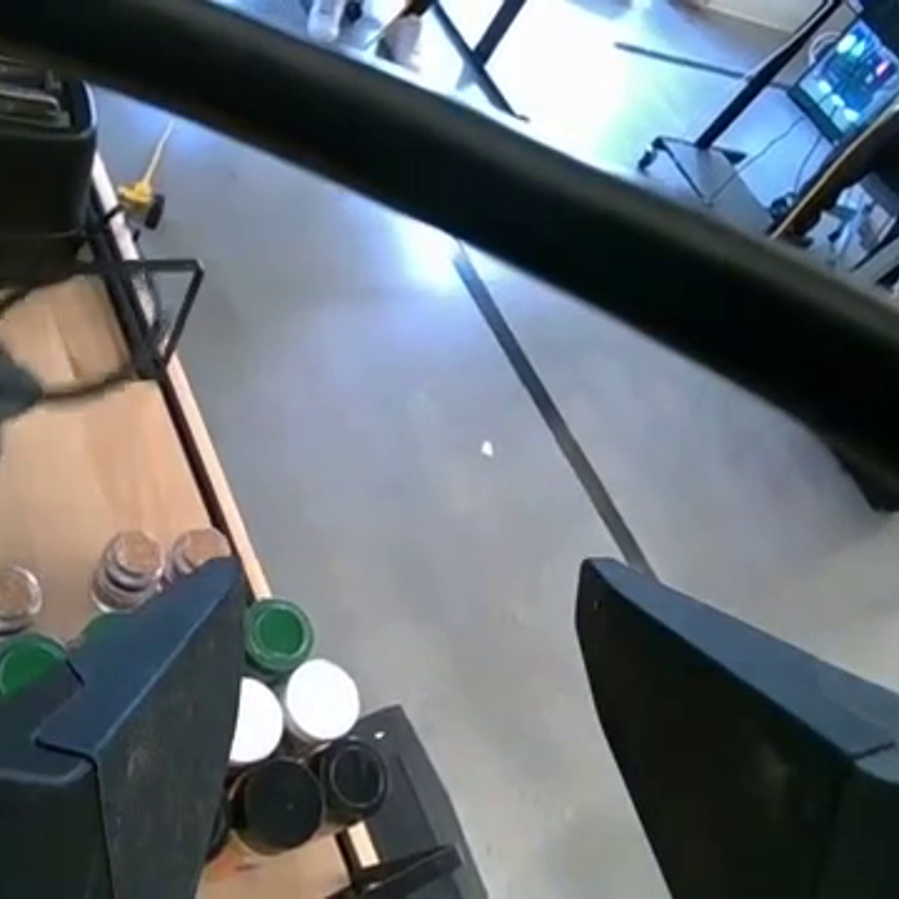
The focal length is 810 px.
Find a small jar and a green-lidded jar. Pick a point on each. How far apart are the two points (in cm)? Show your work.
Small jar: pixel (128, 578), depth ~ 50.6 cm
Green-lidded jar: pixel (278, 623), depth ~ 47.3 cm
Offset in the image plane ~ 9.9 cm
Depth offset = 50.6 - 47.3 = 3.3 cm
Straight-line distance = sqrt(offset in the image plane**2 + depth offset**2) = sqrt(9.9**2 + 3.3**2) = 10.4 cm
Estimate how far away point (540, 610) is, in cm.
182.5
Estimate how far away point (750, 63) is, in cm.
460.2
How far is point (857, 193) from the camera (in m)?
2.996
